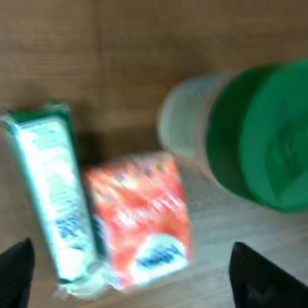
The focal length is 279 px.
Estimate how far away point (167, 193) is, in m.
0.160
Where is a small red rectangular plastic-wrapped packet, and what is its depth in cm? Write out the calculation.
Pixel: (139, 217)
Opposite edges: (129, 160), (155, 278)
Span in the image = sqrt((155 - 129)^2 + (278 - 160)^2) = 121 px
Physical span: about 7.1 cm
Distance from the camera = focal length * physical span / span in the image = 279 * 7.1 / 121 = 16.4 cm
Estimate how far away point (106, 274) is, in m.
0.152
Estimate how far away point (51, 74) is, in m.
0.160
